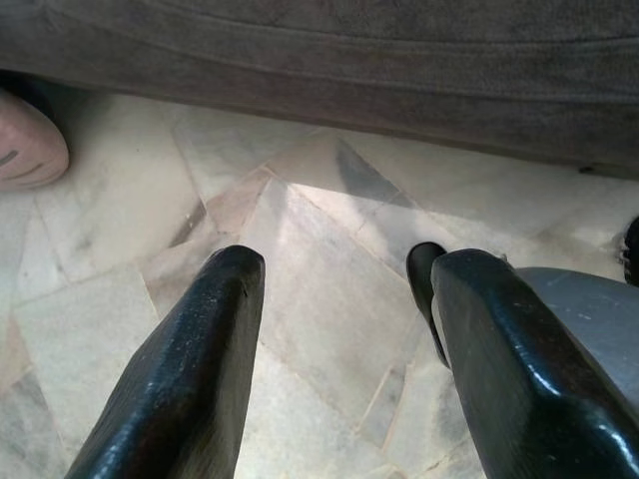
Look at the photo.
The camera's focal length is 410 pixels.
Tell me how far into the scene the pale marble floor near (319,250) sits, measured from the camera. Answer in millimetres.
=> That's 673 mm.
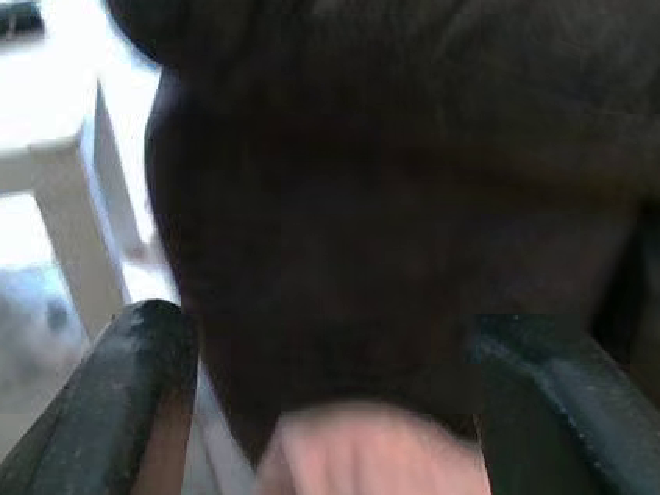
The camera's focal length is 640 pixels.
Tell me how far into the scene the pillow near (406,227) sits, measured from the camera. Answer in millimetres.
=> That's 289 mm.
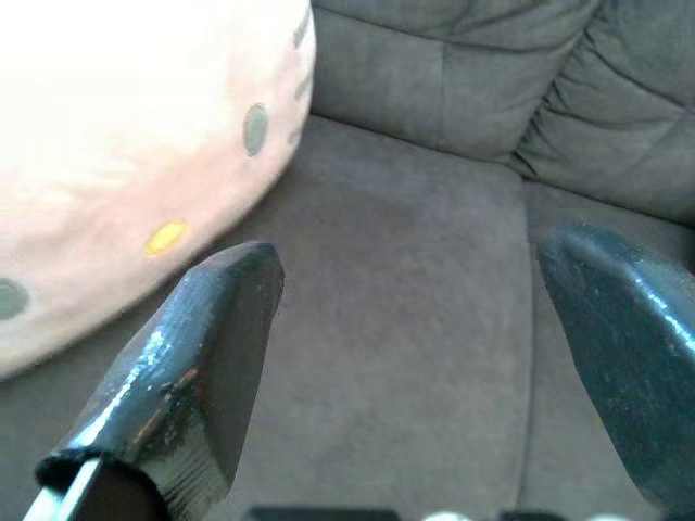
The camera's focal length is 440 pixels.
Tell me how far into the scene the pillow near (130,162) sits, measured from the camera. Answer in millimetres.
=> That's 259 mm.
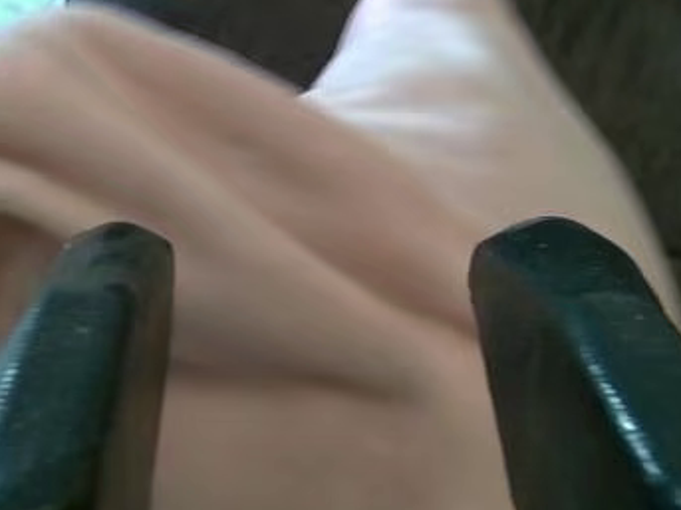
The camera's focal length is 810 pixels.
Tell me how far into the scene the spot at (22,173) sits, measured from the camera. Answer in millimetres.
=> That's 115 mm.
